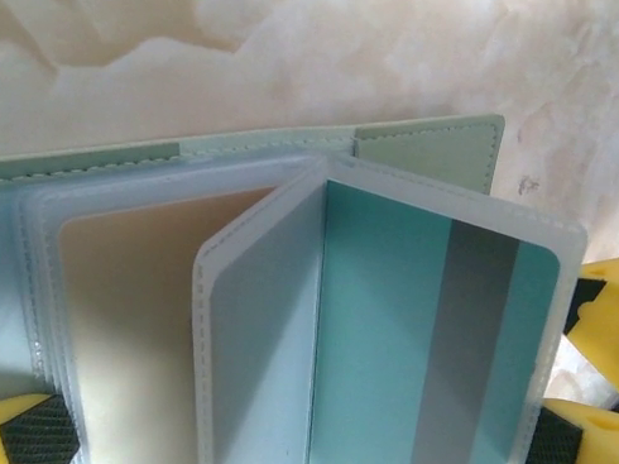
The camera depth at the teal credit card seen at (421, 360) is 10 centimetres.
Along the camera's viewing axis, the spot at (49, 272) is 8 centimetres out.
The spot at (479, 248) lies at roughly 9 centimetres from the camera.
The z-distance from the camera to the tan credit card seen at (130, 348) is 9 centimetres.
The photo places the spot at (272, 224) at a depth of 9 centimetres.
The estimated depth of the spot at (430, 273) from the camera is 10 centimetres.
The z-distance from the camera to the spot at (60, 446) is 9 centimetres.
